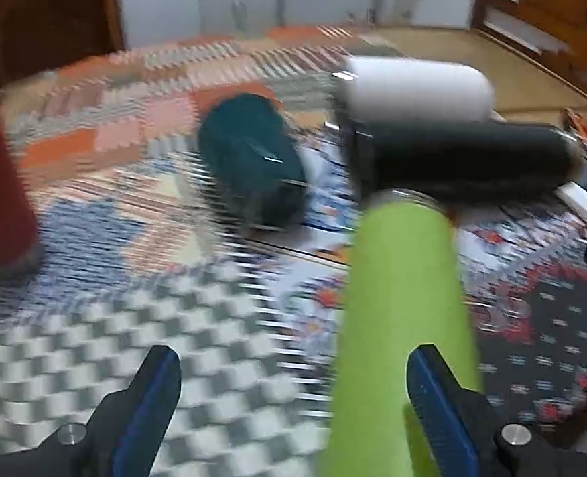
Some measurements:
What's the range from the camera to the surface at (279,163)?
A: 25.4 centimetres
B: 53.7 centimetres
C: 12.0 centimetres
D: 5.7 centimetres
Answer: A
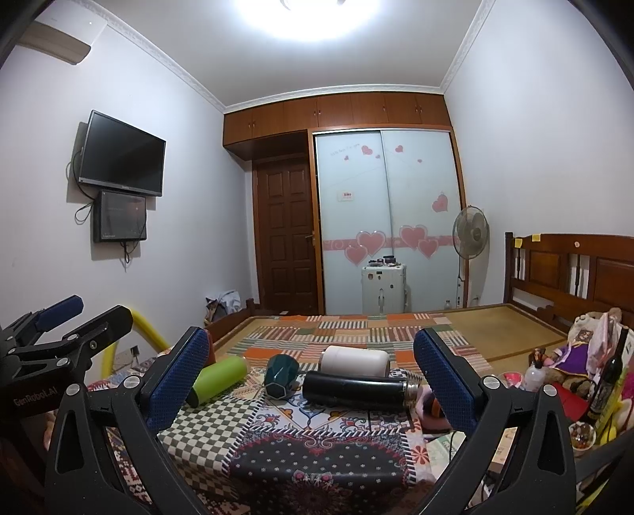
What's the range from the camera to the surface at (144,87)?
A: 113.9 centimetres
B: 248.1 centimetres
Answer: A
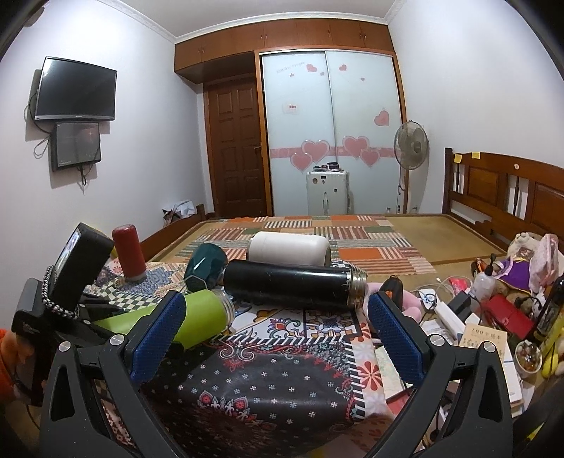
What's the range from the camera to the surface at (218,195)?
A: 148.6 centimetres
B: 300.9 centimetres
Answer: B
